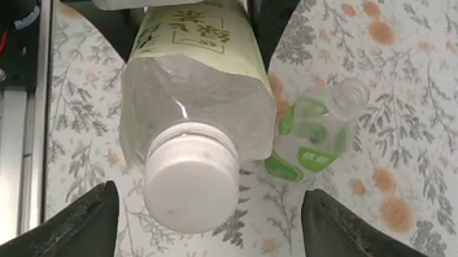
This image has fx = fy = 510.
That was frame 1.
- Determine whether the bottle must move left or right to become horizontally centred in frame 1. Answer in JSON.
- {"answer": "left"}
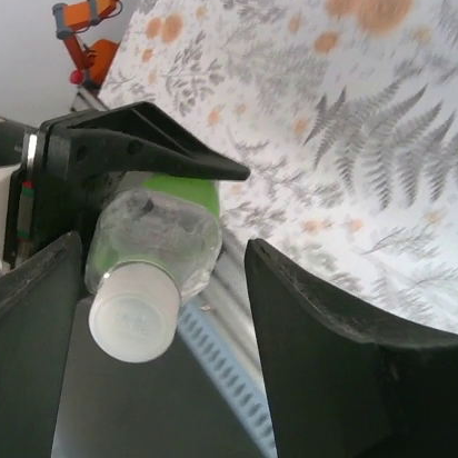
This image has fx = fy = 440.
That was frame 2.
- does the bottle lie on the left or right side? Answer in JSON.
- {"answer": "left"}
